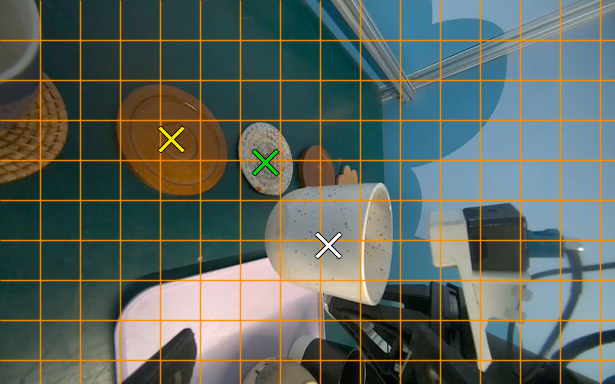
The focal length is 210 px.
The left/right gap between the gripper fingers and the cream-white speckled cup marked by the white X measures 0.7 in to the right.
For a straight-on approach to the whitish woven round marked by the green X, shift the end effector 2.1 in to the left and 0.2 in up.
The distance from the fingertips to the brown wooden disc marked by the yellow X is 9.0 in.
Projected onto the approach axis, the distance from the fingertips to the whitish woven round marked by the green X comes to 10.1 in.
